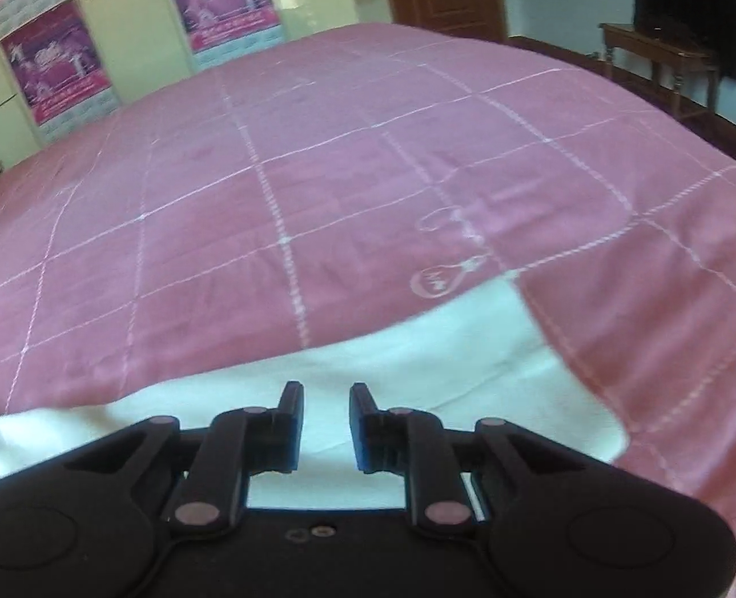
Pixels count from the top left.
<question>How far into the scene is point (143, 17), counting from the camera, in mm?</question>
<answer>Around 1217 mm.</answer>
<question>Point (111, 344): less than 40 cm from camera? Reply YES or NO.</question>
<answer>YES</answer>
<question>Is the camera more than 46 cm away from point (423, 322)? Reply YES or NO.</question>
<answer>NO</answer>
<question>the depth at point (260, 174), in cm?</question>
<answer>About 42 cm.</answer>
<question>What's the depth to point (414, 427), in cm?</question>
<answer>It's about 9 cm away.</answer>
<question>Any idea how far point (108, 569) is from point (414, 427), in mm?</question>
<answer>They're about 67 mm apart.</answer>
